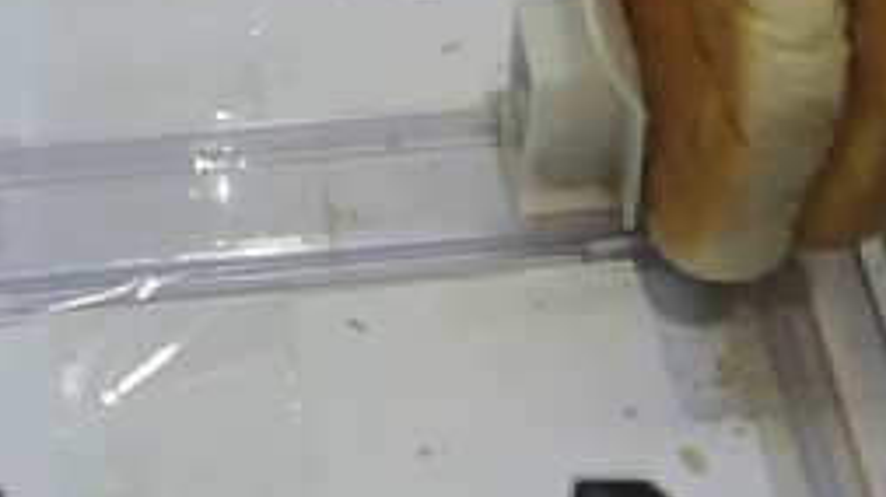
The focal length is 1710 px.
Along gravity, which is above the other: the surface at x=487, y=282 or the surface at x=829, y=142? surface at x=829, y=142
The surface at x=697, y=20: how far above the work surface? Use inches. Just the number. 2.7
